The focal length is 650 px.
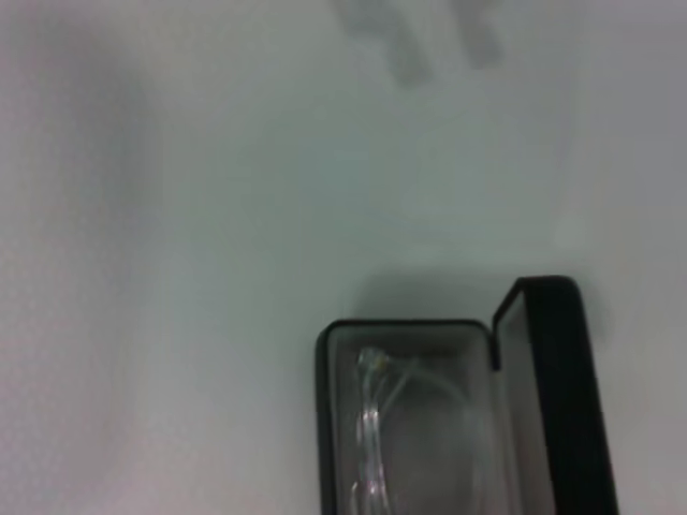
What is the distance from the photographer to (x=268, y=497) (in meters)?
0.238

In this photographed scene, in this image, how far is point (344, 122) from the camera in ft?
0.898

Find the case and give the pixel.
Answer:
(322,429)

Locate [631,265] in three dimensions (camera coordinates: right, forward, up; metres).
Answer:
(0.128, 0.298, -0.003)

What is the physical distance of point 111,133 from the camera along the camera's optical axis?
0.804 feet

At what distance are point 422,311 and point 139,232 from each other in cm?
11.6

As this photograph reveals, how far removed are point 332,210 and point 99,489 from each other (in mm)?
132

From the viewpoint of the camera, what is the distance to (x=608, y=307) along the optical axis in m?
0.291

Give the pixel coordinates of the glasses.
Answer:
(381, 429)

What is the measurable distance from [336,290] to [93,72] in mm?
124

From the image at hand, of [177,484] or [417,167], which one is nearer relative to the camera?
[177,484]

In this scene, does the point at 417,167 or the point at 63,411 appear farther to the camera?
the point at 417,167

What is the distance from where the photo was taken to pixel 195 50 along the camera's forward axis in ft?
0.856

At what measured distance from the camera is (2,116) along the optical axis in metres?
0.234

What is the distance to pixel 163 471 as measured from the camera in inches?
9.06

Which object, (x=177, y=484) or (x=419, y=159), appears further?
(x=419, y=159)

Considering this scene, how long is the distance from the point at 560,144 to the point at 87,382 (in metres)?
0.224

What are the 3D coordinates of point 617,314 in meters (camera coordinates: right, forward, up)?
(0.119, 0.291, -0.024)

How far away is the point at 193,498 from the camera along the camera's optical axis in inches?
9.08
